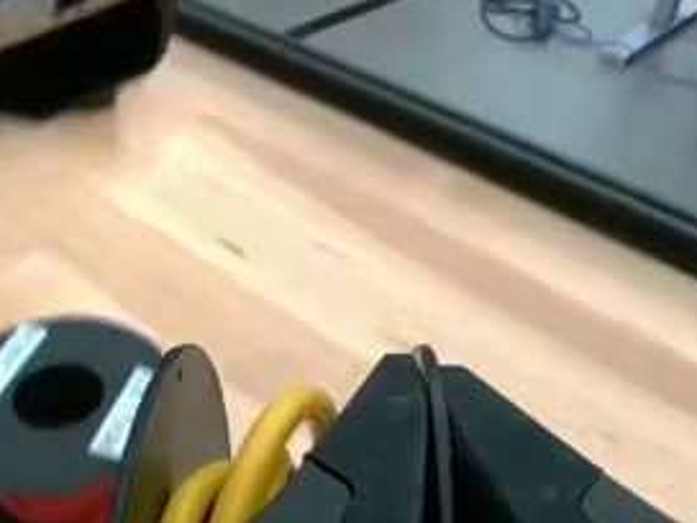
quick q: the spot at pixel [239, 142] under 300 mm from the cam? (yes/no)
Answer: No.
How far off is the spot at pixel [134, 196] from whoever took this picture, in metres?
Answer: 0.38 m.
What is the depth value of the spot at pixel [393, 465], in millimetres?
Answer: 75 mm.
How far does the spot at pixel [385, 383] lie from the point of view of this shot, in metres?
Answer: 0.10 m.
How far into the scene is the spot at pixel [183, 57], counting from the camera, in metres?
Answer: 0.49 m.
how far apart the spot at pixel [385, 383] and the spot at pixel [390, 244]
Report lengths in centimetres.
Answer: 27 cm.
